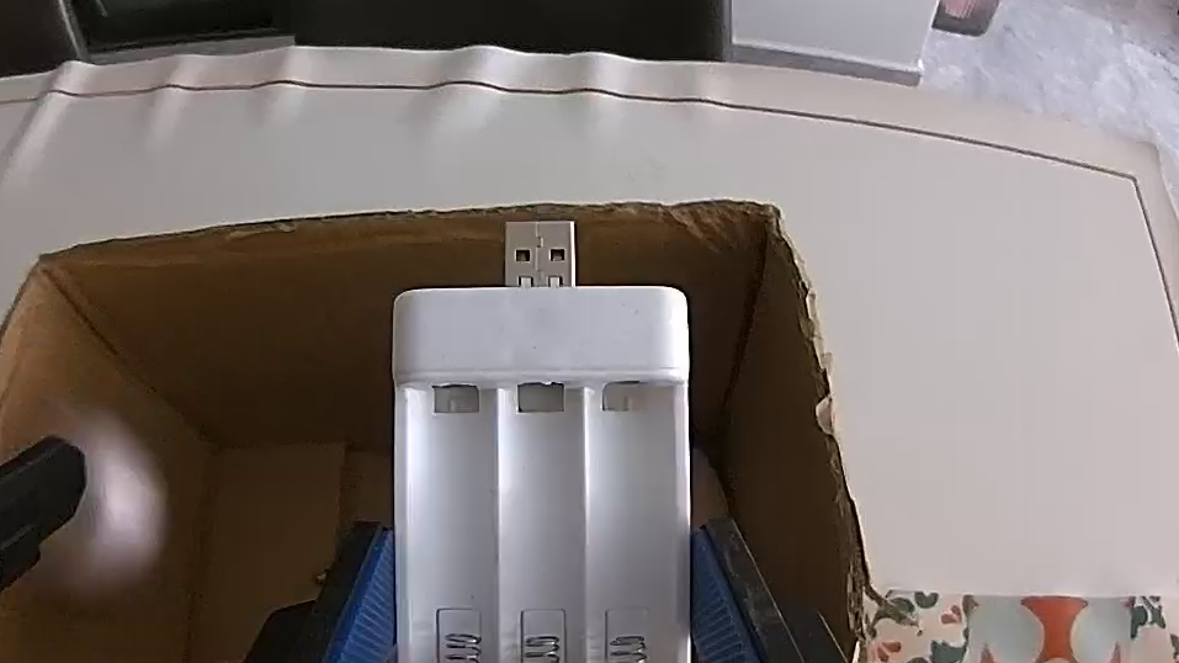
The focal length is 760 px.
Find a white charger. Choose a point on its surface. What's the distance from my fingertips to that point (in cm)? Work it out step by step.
Where the fingertips would meet: at (549, 558), depth ≈ 12.9 cm
White charger: at (541, 397), depth ≈ 12.1 cm
Forward = object depth − fingertip depth = 12.1 − 12.9 = -0.8 cm
Right of the fingertips ≈ -0.1 cm
Down from the fingertips ≈ -2.9 cm
Total distance = √(forward² + right² + down²) = √((-0.8)² + (-0.1)² + (-2.9)²) = 3.0 cm
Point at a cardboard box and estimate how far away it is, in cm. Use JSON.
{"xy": [239, 353], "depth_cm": 25.2}
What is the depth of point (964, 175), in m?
0.376
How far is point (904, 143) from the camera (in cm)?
38.9
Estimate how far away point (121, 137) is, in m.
0.455
